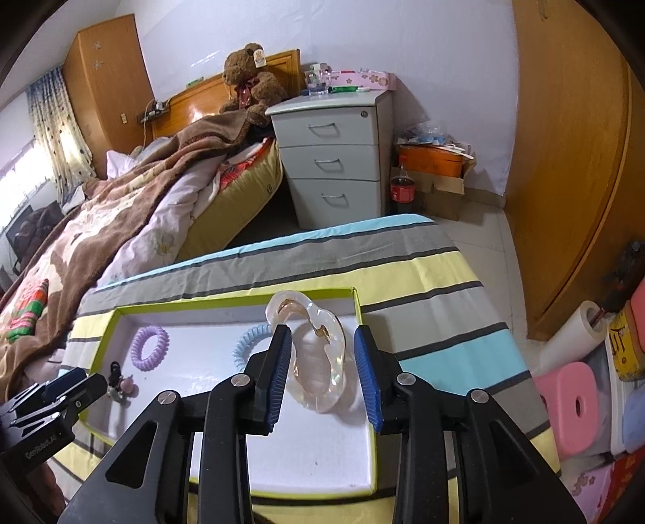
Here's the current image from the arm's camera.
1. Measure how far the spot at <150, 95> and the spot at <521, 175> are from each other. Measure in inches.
102.4 inches
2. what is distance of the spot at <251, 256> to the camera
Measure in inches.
The spot at <251, 256> sits about 11.3 inches away.
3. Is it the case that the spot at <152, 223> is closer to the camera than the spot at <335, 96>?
Yep
